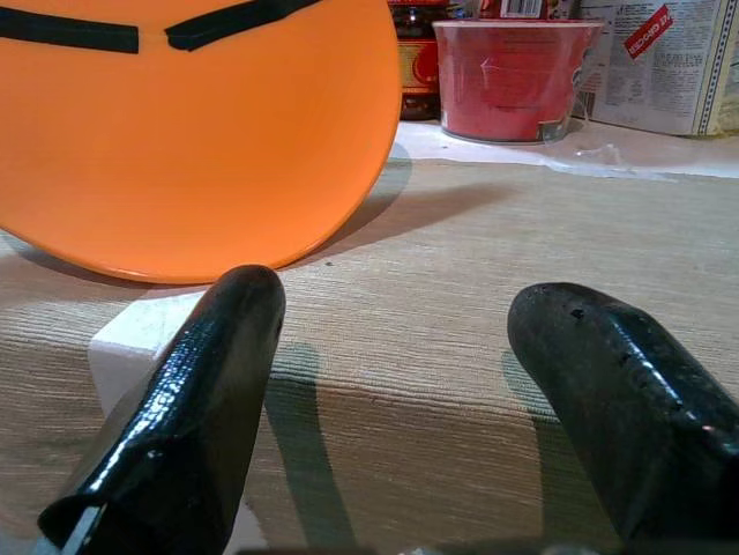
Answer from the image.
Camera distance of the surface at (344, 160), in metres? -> Estimated at 0.201 m.
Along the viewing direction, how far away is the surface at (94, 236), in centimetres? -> Depth: 16.2 cm.
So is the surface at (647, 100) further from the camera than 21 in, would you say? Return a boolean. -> false
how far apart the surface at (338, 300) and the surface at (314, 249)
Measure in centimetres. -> They're about 4.1 cm apart.
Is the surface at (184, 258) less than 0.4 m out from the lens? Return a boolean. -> true
